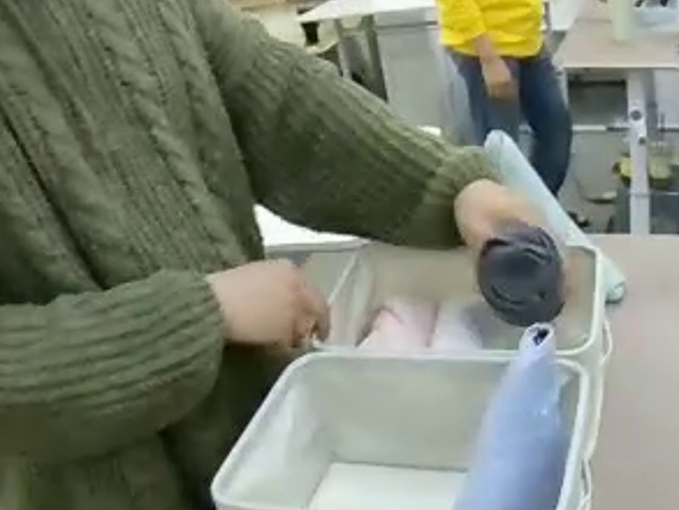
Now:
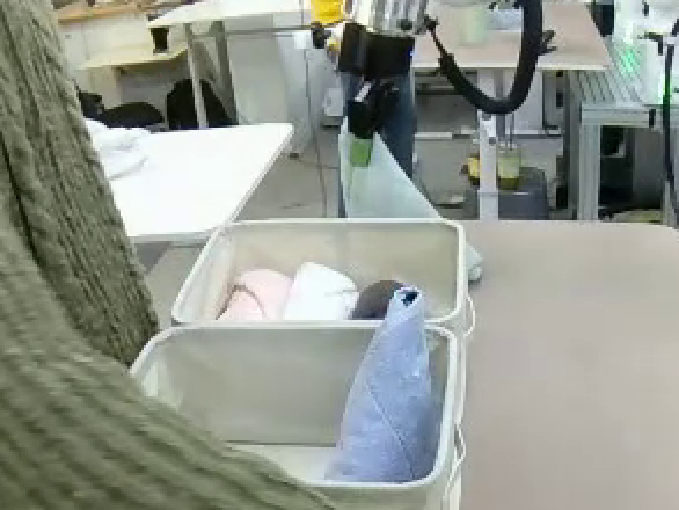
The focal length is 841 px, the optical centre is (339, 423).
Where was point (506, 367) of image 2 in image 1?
[641, 394]
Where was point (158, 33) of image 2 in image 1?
[309, 27]
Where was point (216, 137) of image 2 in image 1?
hidden
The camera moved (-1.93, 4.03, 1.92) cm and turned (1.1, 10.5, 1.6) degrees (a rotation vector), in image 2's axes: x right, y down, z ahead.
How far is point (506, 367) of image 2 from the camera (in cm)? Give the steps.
Same point in image 1: (641, 394)
Lens distortion: too large to triangulate
Depth ≈ 91.0 cm
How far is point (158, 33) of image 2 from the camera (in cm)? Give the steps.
Same point in image 1: (309, 27)
Lens distortion: too large to triangulate
Depth ≈ 401.6 cm
